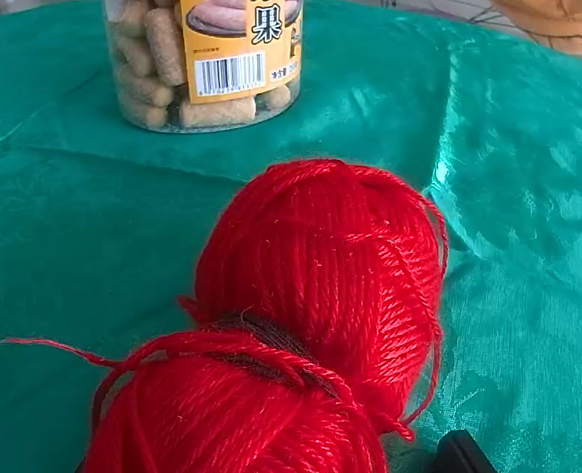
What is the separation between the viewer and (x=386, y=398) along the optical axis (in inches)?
3.48

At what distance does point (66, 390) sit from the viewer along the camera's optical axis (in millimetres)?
120

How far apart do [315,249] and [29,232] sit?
0.140 metres

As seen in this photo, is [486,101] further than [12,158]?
Yes

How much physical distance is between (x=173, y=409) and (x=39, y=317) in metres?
0.097

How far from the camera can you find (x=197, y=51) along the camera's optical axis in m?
0.193

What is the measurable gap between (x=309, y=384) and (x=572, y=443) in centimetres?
9.1

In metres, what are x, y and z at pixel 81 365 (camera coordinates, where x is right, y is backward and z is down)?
(-0.064, -0.126, 0.038)

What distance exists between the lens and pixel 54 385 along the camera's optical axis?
0.121 meters

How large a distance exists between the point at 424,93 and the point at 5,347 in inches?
9.94

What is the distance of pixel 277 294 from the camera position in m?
0.091

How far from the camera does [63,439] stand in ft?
0.354

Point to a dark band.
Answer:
[282,337]

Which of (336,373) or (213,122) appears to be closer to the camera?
(336,373)

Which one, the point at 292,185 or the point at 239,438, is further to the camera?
the point at 292,185

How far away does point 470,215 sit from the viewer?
0.587 ft

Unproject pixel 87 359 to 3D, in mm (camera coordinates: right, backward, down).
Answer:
(-61, -124, 35)

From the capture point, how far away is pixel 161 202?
0.183 m
